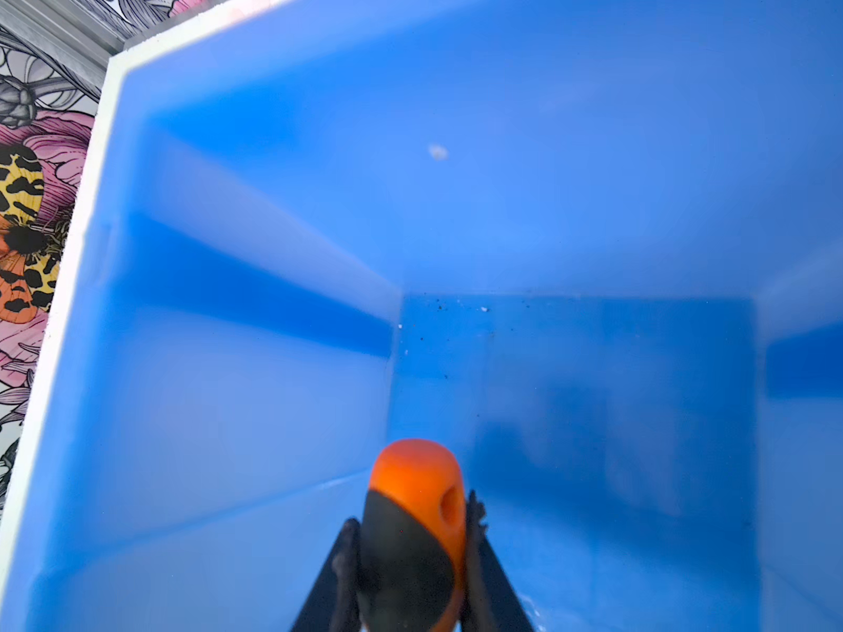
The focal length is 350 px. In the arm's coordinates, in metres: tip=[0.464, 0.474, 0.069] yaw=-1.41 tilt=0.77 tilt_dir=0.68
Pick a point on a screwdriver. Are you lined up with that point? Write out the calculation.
Screwdriver: pixel (415, 509)
Where the gripper would land if lowered vertically: (408, 531)
Offset right in the image ≈ 0.012 m
Offset up in the image ≈ 0.011 m
Image right, in the arm's axes = (cos(yaw), sin(yaw)) = (cos(-1.41), sin(-1.41)) = (0.160, -0.987)
Image up, in the arm's axes = (-sin(yaw), cos(yaw)) = (0.987, 0.160)
Move = offset right × image right + offset up × image up = 0.012 × (0.160, -0.987) + 0.011 × (0.987, 0.160) = (0.013, -0.010) m
Goal = tip + move = (0.464, 0.474) + (0.013, -0.010) = (0.477, 0.464) m
Distance to move = √(0.013² + (-0.010)²) = 0.016 m
Lined up (within 0.02 m)? 0.016 < 0.02, so yes
